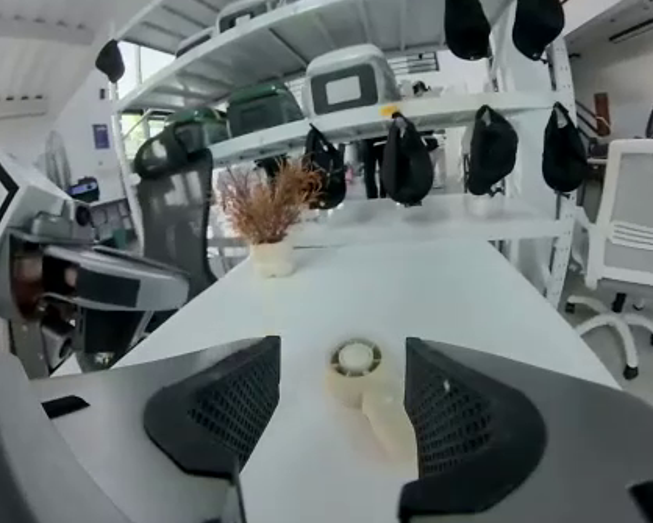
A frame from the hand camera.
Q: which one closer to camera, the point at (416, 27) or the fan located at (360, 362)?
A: the fan located at (360, 362)
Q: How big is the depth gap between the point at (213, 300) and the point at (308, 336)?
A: ~12.9 centimeters
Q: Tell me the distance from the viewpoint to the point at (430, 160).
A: ~60.2 centimeters
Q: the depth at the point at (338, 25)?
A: ~65.2 centimeters
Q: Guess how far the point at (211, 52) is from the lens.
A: ~64.7 centimeters
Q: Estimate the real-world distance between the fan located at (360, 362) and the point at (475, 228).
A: ~67.3 centimeters
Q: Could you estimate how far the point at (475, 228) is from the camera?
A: ~67.8 centimeters
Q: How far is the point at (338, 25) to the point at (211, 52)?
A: ~51.5 centimeters
